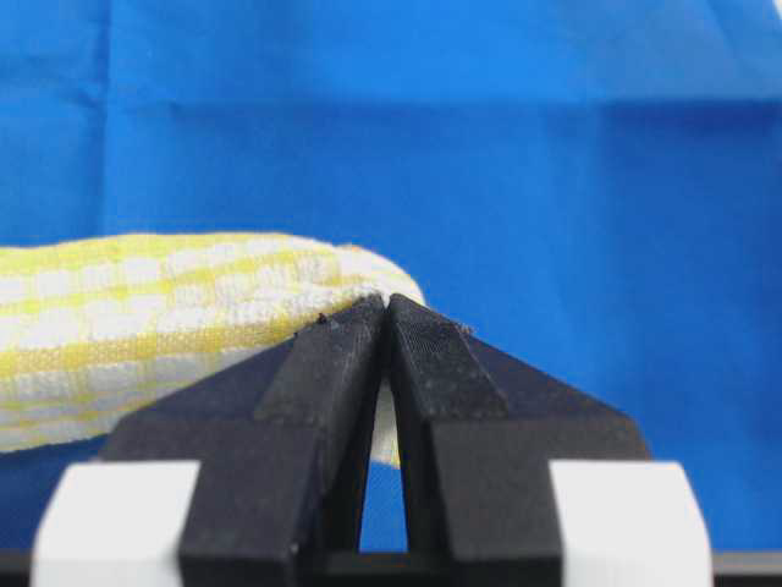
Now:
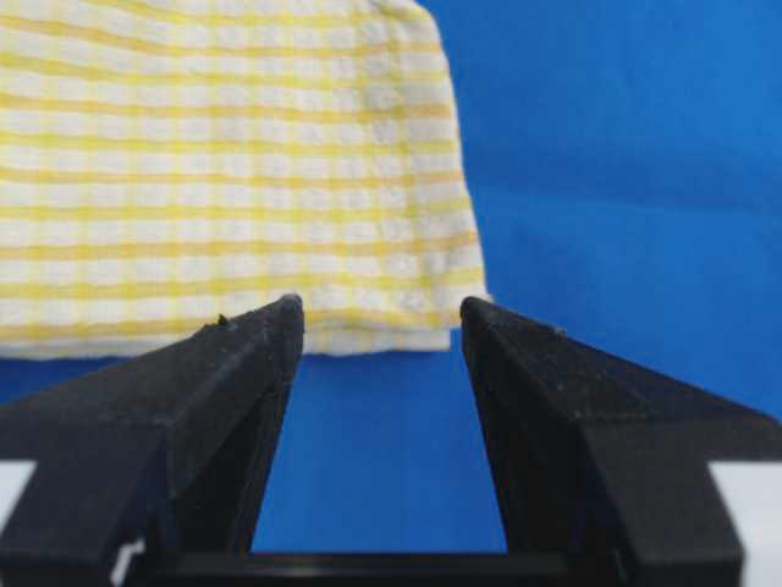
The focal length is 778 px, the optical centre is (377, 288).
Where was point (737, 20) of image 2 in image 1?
[674, 218]
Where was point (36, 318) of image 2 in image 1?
out of view
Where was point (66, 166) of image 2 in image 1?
out of view
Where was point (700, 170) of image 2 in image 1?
[656, 400]
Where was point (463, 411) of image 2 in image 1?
out of view
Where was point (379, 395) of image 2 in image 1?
out of view
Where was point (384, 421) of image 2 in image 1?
out of view
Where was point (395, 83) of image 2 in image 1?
hidden
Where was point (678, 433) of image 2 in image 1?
on the gripper
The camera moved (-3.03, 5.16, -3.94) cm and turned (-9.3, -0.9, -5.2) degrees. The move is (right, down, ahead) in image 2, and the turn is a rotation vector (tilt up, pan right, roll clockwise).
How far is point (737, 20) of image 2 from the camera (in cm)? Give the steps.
In image 1: (674, 218)
Lens distortion: small
Corrected for the turn = (674, 218) rotated by (9.3, 0.9, 5.2) degrees = (707, 116)
Disparity in y = 116 − 20 = 96 px
Pixels from centre = 116 − 288 = -172 px
Depth = (focal length × move down − pixels from centre × move ahead) ÷ disparity = (778 × 5.16 − (-172) × (-3.94)) ÷ 96 = (4014.48 − 677.68) ÷ 96 = 3336.8 ÷ 96 = 34.8 cm
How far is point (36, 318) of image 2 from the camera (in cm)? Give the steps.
In image 1: out of view, so can't triangulate
Estimated depth ≈ 23.6 cm
